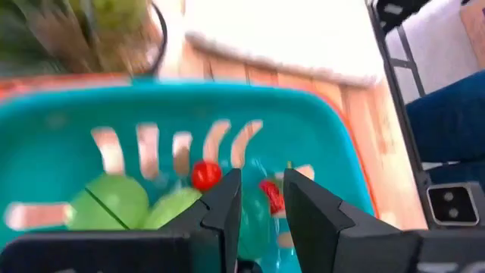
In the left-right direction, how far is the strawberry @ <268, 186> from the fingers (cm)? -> 1 right
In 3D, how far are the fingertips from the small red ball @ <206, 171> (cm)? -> 10
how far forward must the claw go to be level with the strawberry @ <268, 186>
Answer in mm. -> 83
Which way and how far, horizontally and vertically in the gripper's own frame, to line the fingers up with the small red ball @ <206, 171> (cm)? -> 4 left / 4 down
